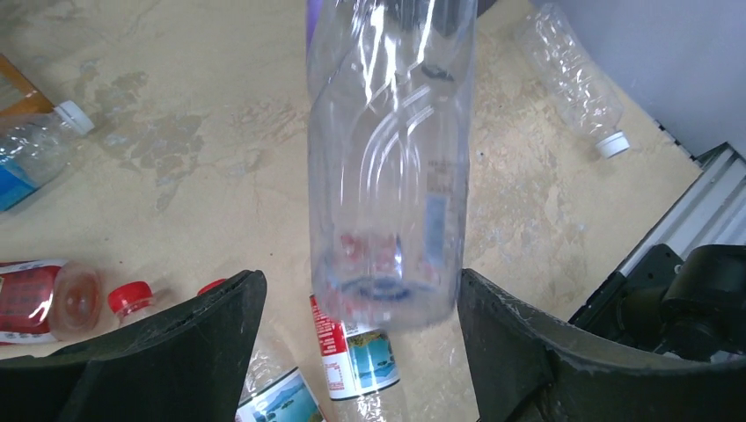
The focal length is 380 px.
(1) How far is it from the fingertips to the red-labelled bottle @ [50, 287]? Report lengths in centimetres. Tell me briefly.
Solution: Measured from the fingertips, the red-labelled bottle @ [50, 287] is 28.8 centimetres away.
